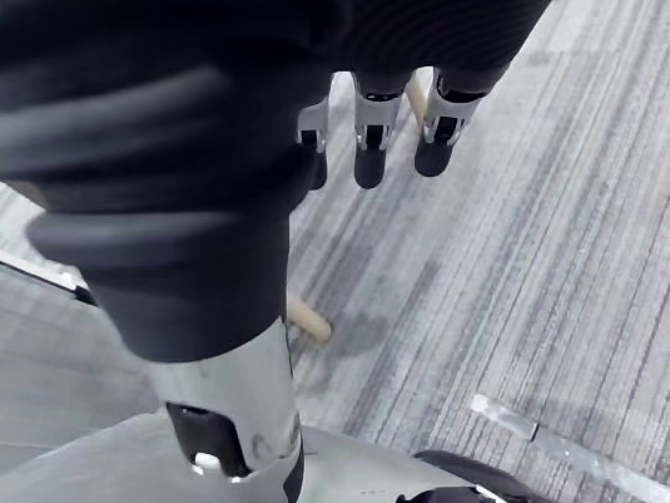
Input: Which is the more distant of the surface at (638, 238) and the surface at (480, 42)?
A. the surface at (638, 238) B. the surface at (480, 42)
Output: A
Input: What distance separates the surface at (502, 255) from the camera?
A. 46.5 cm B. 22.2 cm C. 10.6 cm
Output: A
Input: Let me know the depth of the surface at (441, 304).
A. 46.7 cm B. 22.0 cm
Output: A
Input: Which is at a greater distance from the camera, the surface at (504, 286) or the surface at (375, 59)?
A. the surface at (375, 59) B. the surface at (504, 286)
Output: B
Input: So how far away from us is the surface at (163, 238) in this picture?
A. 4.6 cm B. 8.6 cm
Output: A
